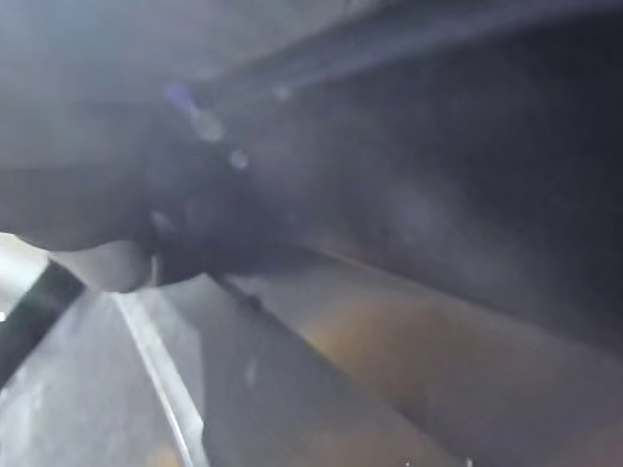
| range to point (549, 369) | 86 millimeters |
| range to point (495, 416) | 84 millimeters |
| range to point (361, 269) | 118 millimeters |
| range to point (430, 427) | 91 millimeters |
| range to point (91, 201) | 75 millimeters |
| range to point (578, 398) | 81 millimeters |
